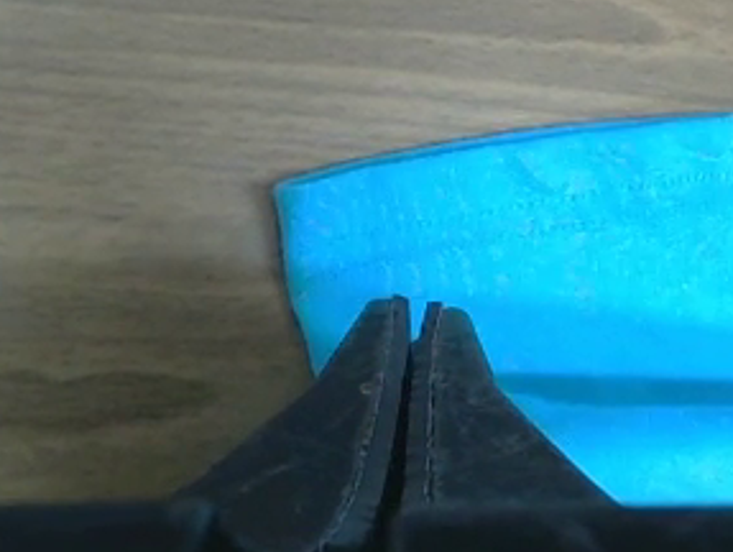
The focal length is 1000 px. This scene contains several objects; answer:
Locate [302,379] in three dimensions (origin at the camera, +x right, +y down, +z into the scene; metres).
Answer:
(-0.011, 0.018, 0.182)

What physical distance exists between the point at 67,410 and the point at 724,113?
5.54 inches

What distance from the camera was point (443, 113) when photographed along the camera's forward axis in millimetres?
187

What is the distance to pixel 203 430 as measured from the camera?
177 mm

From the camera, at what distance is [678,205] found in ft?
0.656

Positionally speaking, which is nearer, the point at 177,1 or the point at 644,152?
the point at 177,1

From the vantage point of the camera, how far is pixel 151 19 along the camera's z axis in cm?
16.9

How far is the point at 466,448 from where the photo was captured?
90 mm

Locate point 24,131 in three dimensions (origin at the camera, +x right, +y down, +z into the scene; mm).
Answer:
(-54, -23, 164)

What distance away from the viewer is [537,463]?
86mm

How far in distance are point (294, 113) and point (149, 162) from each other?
1.05 inches

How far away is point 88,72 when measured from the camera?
166 millimetres

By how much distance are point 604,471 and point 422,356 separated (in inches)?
3.60

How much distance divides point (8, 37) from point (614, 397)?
13.0 centimetres

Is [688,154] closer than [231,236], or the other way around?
[231,236]

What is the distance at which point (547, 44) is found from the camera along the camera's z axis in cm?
19.3

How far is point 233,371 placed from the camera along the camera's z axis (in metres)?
0.178

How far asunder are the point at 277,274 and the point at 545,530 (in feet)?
0.484

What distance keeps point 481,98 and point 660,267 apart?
5.1 cm

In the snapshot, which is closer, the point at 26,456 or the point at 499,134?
the point at 26,456

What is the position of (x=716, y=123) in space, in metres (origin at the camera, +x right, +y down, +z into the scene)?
(0.073, -0.032, 0.201)
